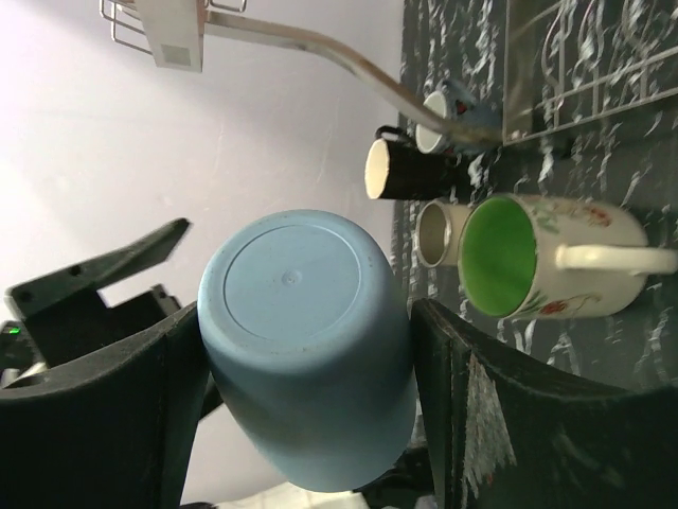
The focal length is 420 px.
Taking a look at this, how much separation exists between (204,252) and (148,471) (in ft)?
2.263

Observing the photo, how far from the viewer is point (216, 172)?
73.8 cm

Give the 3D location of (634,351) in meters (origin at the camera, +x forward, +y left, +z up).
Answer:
(0.335, -0.239, -0.076)

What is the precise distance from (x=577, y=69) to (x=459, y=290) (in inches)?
11.67

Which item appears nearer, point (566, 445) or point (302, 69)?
point (566, 445)

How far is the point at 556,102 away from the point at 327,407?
0.427m

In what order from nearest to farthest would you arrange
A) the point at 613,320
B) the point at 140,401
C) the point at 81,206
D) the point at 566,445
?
the point at 566,445
the point at 140,401
the point at 613,320
the point at 81,206

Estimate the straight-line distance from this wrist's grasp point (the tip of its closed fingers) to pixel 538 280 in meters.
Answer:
0.213

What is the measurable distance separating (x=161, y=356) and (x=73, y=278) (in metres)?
0.220

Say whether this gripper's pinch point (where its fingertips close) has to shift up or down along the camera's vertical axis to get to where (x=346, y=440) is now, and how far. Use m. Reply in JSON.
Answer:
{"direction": "down", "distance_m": 0.038}

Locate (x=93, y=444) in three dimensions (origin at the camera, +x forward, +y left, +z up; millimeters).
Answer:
(70, 42, -31)

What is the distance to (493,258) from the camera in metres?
0.394

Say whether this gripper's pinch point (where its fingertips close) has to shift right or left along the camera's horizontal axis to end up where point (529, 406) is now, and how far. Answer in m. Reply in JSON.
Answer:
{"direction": "right", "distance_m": 0.039}

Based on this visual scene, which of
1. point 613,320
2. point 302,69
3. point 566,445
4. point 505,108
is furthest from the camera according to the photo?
point 302,69

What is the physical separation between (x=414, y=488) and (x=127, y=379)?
0.531m

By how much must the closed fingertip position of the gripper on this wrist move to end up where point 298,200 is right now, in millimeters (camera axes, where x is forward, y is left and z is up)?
(637, 70, 125)

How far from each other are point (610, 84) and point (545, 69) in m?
0.089

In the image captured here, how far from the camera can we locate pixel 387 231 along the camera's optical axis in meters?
0.823

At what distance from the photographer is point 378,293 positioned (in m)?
0.115

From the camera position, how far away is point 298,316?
11.1 cm

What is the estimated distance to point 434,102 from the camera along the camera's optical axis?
1.575ft

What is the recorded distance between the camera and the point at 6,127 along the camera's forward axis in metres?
0.641

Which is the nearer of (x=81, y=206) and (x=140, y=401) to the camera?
(x=140, y=401)

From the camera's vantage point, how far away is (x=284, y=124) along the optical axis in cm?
76.2

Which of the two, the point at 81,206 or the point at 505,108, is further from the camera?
the point at 81,206

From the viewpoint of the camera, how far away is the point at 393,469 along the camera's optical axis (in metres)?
0.510

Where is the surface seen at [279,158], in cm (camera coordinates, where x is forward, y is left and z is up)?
(76.6, 11.2, 18.3)
